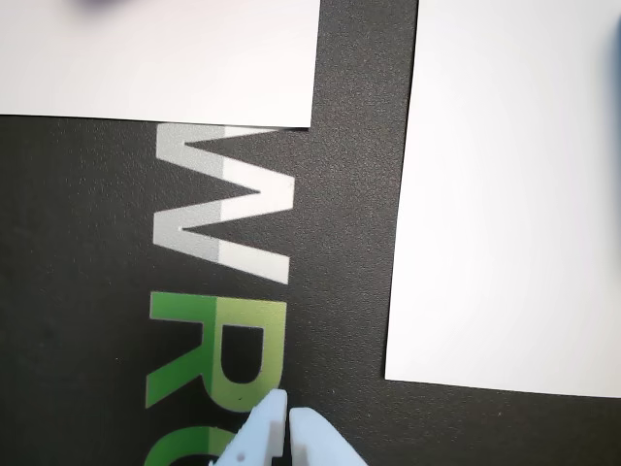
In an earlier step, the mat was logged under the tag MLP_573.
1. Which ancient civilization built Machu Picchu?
The Inca
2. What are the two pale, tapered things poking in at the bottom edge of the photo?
Gripper fingers
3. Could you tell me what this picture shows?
A robot's gripper hovers over a black surface with large white, grey and green letters, partly covered by two white sheets.
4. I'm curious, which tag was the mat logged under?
MLP_573
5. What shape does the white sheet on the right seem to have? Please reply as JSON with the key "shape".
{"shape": "rectangle"}
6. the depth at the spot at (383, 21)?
10.7 centimeters
